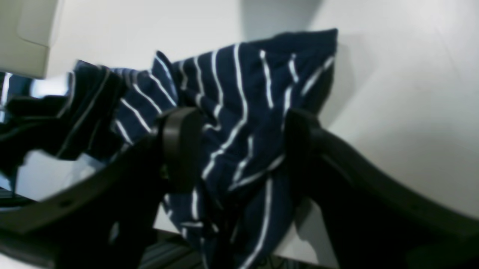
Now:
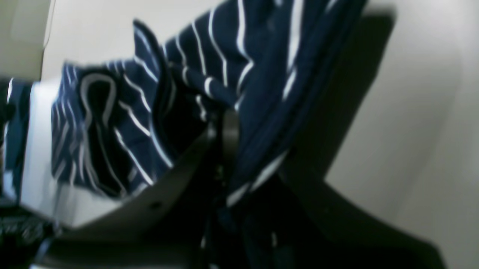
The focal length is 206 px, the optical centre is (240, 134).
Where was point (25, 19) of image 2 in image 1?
[31, 19]
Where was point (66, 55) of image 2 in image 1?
[74, 56]
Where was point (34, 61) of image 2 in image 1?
[37, 59]
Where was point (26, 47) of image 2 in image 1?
[30, 45]
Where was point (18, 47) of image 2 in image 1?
[23, 45]
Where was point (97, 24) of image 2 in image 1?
[110, 29]
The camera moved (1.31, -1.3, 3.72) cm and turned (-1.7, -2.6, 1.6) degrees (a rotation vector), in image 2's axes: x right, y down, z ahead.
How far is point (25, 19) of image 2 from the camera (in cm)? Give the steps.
In image 1: (31, 19)
Lens distortion: too large to triangulate
Depth: about 56.0 cm
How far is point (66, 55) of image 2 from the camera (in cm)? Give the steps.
In image 1: (74, 56)
Lens distortion: small
With the camera's turn undone = (74, 56) rotated by (1.7, 2.6, -1.6) degrees = (85, 56)
Shift in x = 85 - 66 = 19 px
Pixels from centre = 85 - 240 = -155 px
Depth = (focal length * move right - pixels from centre * move ahead) / shift = (206 * 1.31 - (-155) * 3.72) / 19 = (269.86 - (-576.6)) / 19 = 846.46 / 19 = 44.6 cm
